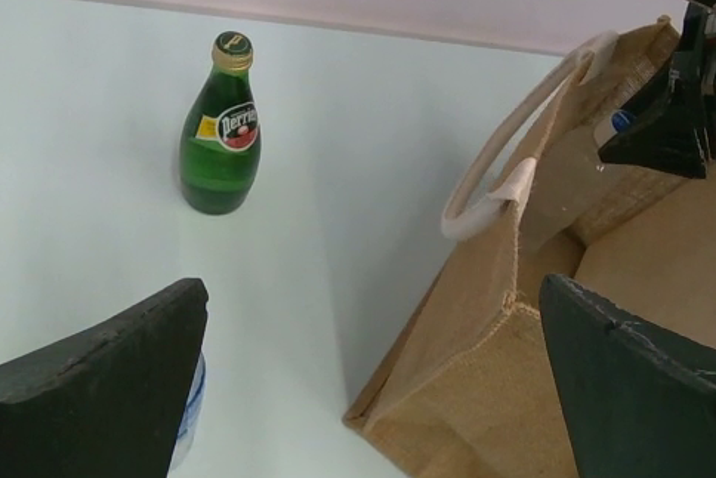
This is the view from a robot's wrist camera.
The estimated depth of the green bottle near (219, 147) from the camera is 45.7 centimetres.
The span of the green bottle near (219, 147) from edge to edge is 5.5 centimetres.
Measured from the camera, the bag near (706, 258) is 46.5 centimetres away.
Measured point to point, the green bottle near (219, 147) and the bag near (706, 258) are 40.2 centimetres apart.
